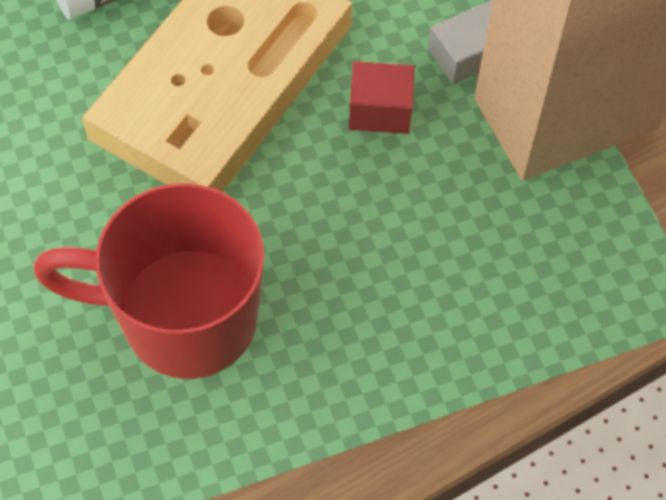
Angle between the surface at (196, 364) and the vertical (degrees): 5
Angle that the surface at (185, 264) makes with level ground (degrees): 0
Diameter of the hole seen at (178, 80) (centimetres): 0.8
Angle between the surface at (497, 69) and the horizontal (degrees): 90
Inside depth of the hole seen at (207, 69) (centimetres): 0.6
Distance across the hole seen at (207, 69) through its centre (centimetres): 0.8
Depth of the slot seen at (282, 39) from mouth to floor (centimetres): 1.2
